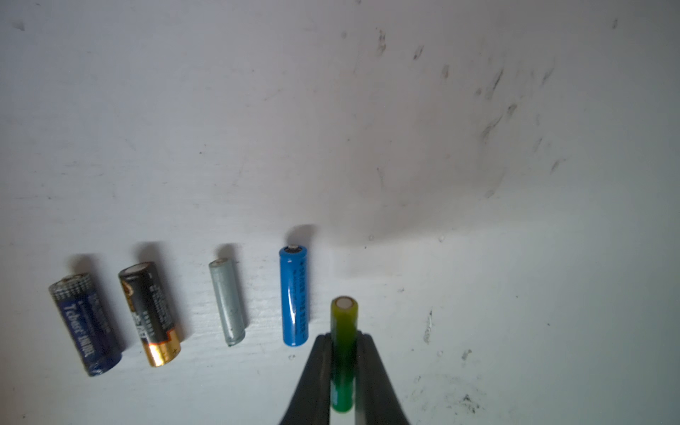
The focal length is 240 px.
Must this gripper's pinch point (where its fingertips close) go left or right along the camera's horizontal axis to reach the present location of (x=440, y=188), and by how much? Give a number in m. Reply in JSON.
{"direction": "right", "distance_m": 0.053}

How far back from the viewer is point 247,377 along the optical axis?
14.2 cm

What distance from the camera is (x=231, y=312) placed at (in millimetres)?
122

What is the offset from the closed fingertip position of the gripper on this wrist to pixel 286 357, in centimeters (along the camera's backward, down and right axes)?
(-4.6, 3.0, -3.2)

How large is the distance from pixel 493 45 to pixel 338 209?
0.344ft

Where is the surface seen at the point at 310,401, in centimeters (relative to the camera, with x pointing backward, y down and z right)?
(-6.2, 4.6, -0.8)

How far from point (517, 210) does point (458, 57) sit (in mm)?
83

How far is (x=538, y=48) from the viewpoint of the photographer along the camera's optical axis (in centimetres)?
11.6

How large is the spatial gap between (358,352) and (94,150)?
0.140m

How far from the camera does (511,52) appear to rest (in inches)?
4.55

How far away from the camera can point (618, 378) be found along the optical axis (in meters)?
0.169

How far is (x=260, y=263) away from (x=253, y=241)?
12mm

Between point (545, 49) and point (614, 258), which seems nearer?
point (545, 49)

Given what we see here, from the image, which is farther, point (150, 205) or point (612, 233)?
point (612, 233)

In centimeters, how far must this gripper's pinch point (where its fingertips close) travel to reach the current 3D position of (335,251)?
4.5

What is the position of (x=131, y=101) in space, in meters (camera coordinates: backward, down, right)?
(-0.105, -0.045, -0.092)

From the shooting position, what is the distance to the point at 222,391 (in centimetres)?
14.2

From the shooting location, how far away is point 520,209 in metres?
0.134

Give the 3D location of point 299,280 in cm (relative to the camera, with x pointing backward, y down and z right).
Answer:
(-11.7, 3.2, -2.0)

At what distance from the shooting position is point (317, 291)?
13.3 centimetres

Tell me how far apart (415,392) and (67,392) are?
0.205m

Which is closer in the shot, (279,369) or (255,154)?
(255,154)

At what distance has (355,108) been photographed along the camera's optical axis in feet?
0.376

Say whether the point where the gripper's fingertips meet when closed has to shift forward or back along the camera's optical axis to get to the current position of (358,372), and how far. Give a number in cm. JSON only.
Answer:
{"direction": "back", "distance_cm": 2.0}

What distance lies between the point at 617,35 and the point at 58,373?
0.336 meters
